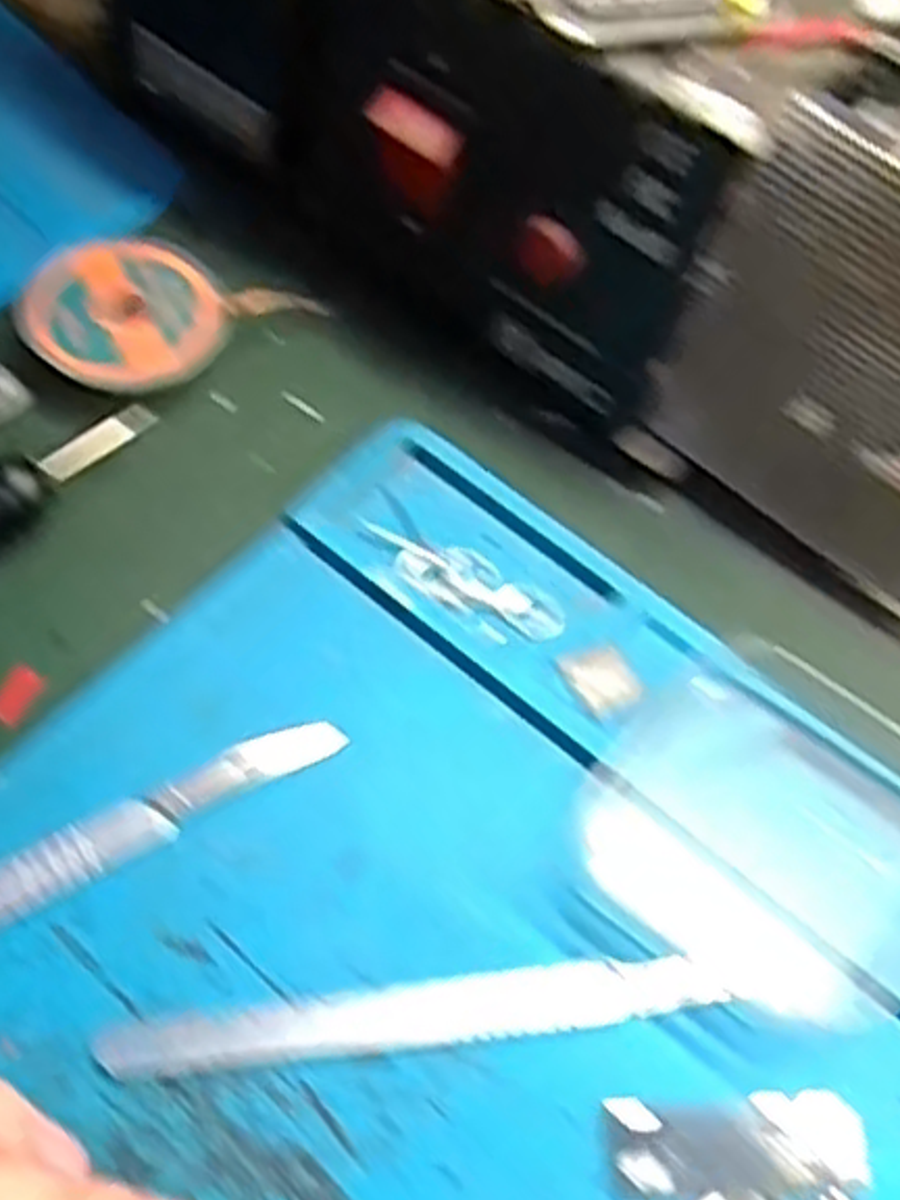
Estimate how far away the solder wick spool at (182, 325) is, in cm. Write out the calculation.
Opposite edges: (12, 319), (323, 309)
Actual span: about 7.2 cm
Apparent span = sqrt((323 - 12)^2 + (319 - 309)^2) = 311 px
Focal length: about 1220 px
Distance from the camera = focal length * actual span / apparent span = 1220 * 7.2 / 311 = 28.2 cm
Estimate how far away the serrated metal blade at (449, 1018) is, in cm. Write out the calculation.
Opposite edges: (95, 1058), (715, 977)
Actual span: about 11.5 cm
Apparent span = sqrt((715 - 95)^2 + (1058 - 977)^2) = 625 px
Distance from the camera = focal length * actual span / apparent span = 1220 * 11.5 / 625 = 22.4 cm
